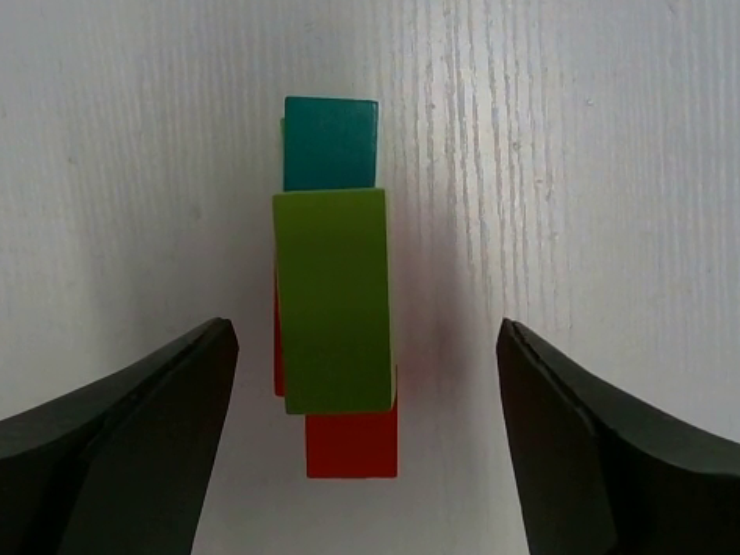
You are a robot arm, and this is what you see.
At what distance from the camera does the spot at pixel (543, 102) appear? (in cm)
The spot at pixel (543, 102) sits about 19.6 cm away.
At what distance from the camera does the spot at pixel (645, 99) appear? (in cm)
The spot at pixel (645, 99) sits about 19.5 cm away.
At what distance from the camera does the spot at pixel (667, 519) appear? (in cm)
The spot at pixel (667, 519) sits about 6.1 cm away.
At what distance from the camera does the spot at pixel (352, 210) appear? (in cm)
The spot at pixel (352, 210) sits about 13.0 cm away.
